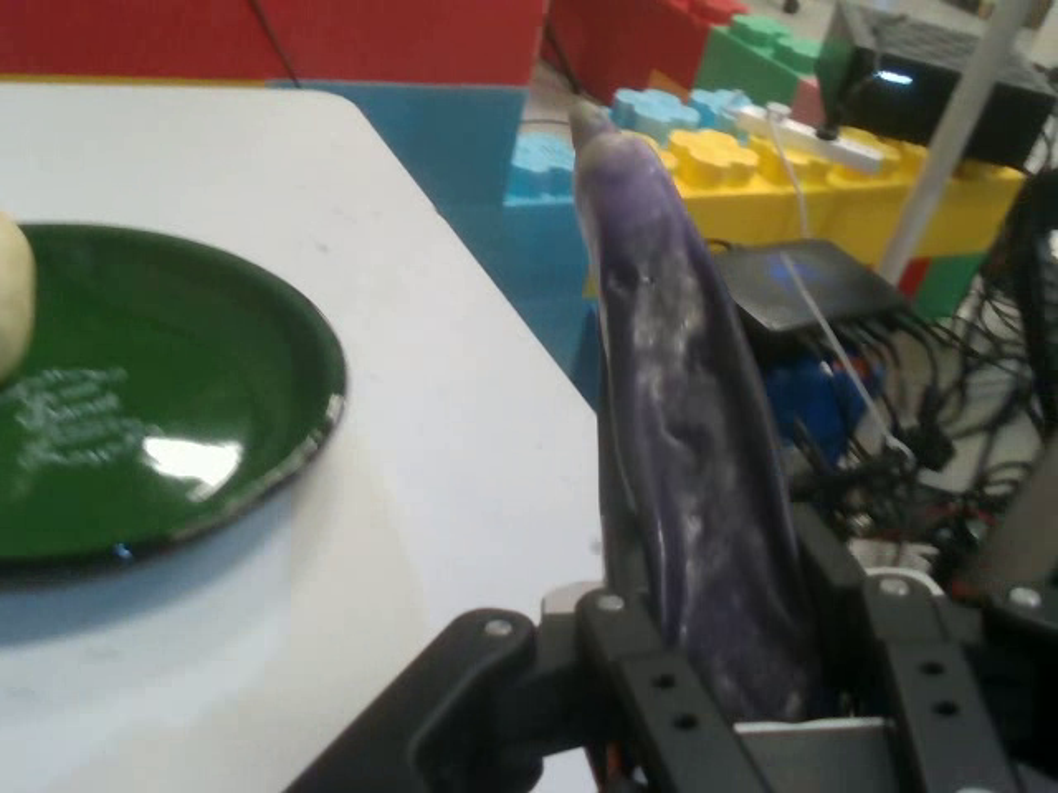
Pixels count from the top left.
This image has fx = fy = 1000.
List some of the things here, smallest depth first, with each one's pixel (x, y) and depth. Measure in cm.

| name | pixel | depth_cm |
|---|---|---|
| green plate | [166, 385] | 43.8 |
| blue toy block | [809, 390] | 104.3 |
| red toy block | [433, 42] | 104.3 |
| blue toy block | [457, 142] | 113.0 |
| yellow toy block | [733, 192] | 141.1 |
| blue toy block | [653, 113] | 148.7 |
| white power strip | [754, 119] | 151.1 |
| blue toy block | [716, 109] | 156.1 |
| yellow toy block | [867, 210] | 157.2 |
| red toy block | [916, 270] | 175.0 |
| green toy block | [948, 280] | 180.8 |
| red toy block | [807, 104] | 191.6 |
| green toy block | [756, 55] | 203.9 |
| red toy block | [609, 45] | 251.4 |

